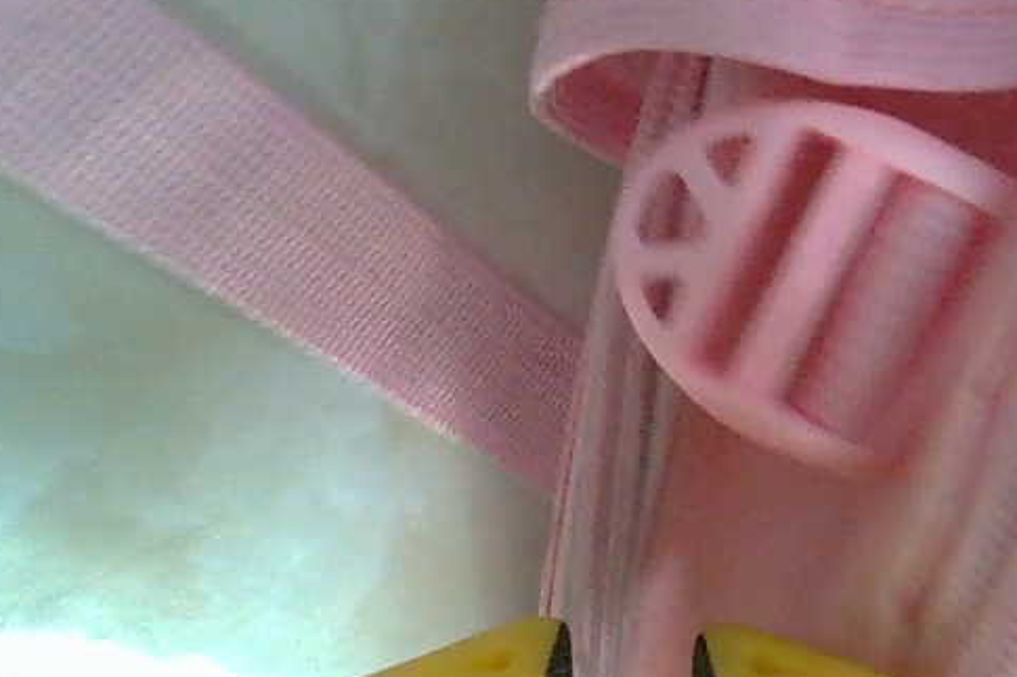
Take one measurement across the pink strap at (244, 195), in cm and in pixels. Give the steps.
Actual size ~ 2.6 cm
Edges: (184, 277), (301, 119)
Apparent size = sqrt((301 - 184)**2 + (277 - 119)**2) = 197 px
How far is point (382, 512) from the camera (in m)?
0.129
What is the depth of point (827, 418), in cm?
7.9
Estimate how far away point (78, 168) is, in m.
0.099
